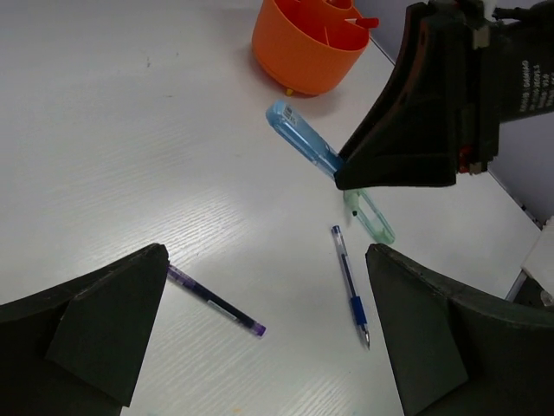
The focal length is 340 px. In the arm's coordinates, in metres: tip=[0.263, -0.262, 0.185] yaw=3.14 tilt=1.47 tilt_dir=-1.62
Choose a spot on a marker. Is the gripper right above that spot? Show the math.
Marker: pixel (176, 275)
Going straight down, the gripper lands at: (192, 335)
Error right in the picture ~ -0.022 m
Error up in the picture ~ 0.048 m
Picture right, in the arm's axes = (cos(yaw), sin(yaw)) = (cos(3.14), sin(3.14)) = (-1.000, 0.002)
Picture up, in the arm's axes = (-sin(yaw), cos(yaw)) = (-0.002, -1.000)
Move = error right * picture right + error up * picture up = -0.022 * (-1.000, 0.002) + 0.048 * (-0.002, -1.000) = (0.022, -0.048) m
Goal = tip + move = (0.263, -0.262) + (0.022, -0.048) = (0.285, -0.310) m
Distance to move = sqrt(0.022**2 + (-0.048)**2) = 0.053 m
Lined up (within 0.02 m)? 0.053 >= 0.02, so no
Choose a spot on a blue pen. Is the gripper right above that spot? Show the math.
Blue pen: pixel (358, 312)
Going straight down, the gripper lands at: (192, 335)
Error right in the picture ~ 0.168 m
Error up in the picture ~ 0.036 m
Picture right, in the arm's axes = (cos(yaw), sin(yaw)) = (cos(3.14), sin(3.14)) = (-1.000, 0.002)
Picture up, in the arm's axes = (-sin(yaw), cos(yaw)) = (-0.002, -1.000)
Move = error right * picture right + error up * picture up = 0.168 * (-1.000, 0.002) + 0.036 * (-0.002, -1.000) = (-0.168, -0.036) m
Goal = tip + move = (0.263, -0.262) + (-0.168, -0.036) = (0.095, -0.298) m
Distance to move = sqrt((-0.168)**2 + (-0.036)**2) = 0.172 m
Lined up (within 0.02 m)? 0.172 >= 0.02, so no
